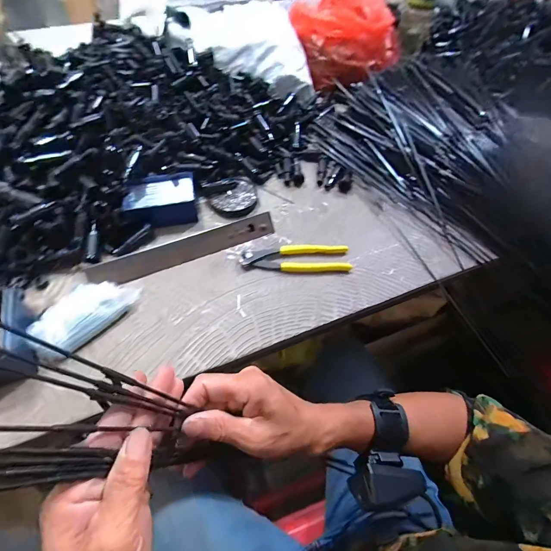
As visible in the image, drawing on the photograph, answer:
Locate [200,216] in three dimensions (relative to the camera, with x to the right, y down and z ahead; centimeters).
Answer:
(-12.8, -10.2, 53.3)

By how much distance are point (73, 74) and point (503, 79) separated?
0.991 metres

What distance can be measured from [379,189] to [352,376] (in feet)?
1.237

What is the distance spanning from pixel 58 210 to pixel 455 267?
2.010 ft

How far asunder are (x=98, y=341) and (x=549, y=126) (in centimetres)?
88.5

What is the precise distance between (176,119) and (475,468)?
0.634m

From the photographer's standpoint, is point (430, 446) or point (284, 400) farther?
point (430, 446)

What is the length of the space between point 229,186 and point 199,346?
299 millimetres

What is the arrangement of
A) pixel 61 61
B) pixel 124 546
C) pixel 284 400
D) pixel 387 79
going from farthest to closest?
pixel 387 79 → pixel 61 61 → pixel 284 400 → pixel 124 546

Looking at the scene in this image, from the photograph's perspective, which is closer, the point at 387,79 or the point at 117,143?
the point at 117,143

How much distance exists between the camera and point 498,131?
1.823 ft

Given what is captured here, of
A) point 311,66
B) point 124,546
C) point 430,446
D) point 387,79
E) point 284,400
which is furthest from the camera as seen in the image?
point 311,66

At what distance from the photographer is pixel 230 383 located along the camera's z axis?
23.9 centimetres

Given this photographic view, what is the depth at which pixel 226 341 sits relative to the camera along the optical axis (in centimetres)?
40.6

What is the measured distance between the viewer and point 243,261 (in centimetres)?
46.8

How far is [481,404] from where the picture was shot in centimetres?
32.4

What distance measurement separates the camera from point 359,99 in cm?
63.3

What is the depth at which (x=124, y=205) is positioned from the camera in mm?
492

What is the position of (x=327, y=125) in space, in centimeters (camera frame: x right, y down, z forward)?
(10.9, -31.2, 64.9)

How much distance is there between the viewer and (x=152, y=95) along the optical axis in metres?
0.557

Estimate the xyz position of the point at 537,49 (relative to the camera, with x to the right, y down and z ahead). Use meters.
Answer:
(0.645, -0.556, 0.765)

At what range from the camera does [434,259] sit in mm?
496

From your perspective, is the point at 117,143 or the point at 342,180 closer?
the point at 117,143
